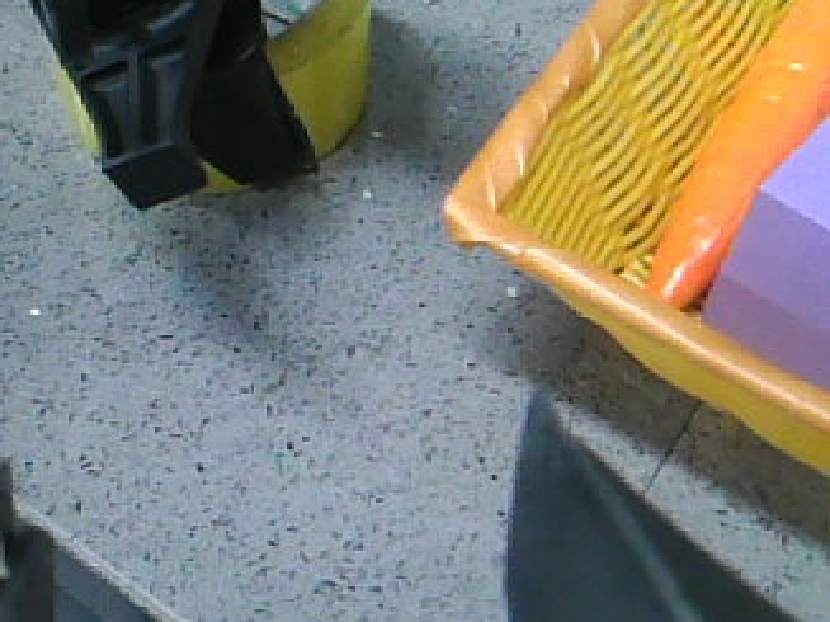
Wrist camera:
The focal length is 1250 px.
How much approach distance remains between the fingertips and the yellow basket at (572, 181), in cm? Something like 23.1 centimeters.
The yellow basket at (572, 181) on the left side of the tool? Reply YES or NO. NO
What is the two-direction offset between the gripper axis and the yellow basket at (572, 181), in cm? It's 8.6 centimeters right and 4.8 centimeters down.
